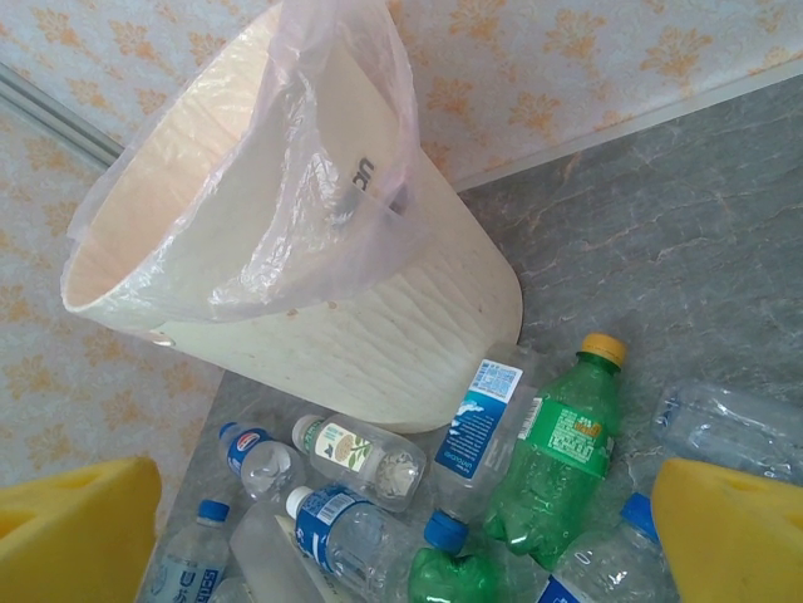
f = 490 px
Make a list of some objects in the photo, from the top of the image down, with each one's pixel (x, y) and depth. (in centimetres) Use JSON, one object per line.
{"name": "clear plastic bag", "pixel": [225, 206], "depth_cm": 23.7}
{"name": "white trash can", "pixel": [399, 353], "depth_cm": 36.0}
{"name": "clear plastic bottle", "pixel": [709, 422], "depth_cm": 28.5}
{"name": "green plastic bottle", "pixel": [561, 455], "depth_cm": 31.6}
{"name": "clear plastic bottle", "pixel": [473, 456], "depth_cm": 35.7}
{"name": "clear plastic bottle", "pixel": [385, 467], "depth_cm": 40.6}
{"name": "clear plastic bottle", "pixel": [267, 469], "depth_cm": 50.8}
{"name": "clear plastic bottle", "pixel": [366, 549], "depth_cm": 37.0}
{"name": "clear plastic bottle", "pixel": [626, 563], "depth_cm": 28.1}
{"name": "clear plastic bottle", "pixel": [192, 564], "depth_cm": 51.2}
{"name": "green plastic bottle", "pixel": [436, 575], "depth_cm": 33.3}

